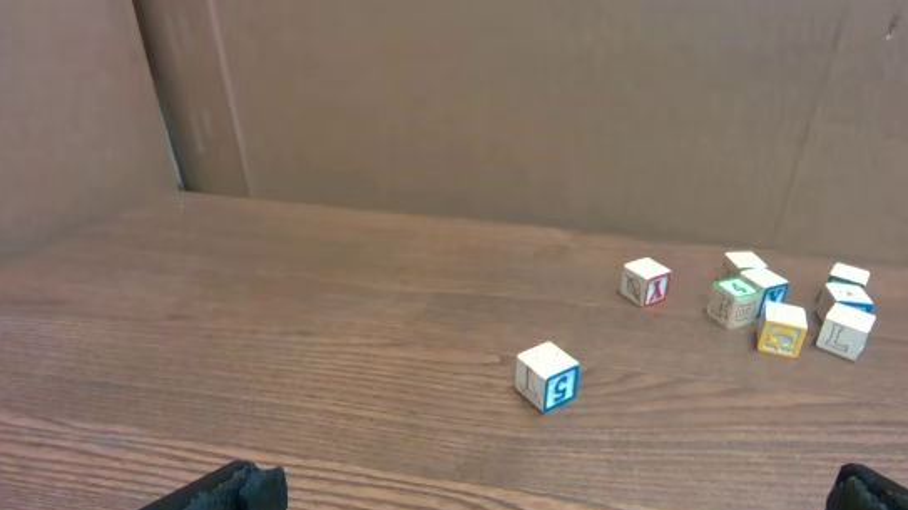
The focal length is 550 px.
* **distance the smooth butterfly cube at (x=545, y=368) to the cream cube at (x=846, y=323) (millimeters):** 246
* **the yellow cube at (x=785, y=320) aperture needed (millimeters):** 33
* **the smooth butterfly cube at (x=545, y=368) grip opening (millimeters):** 47
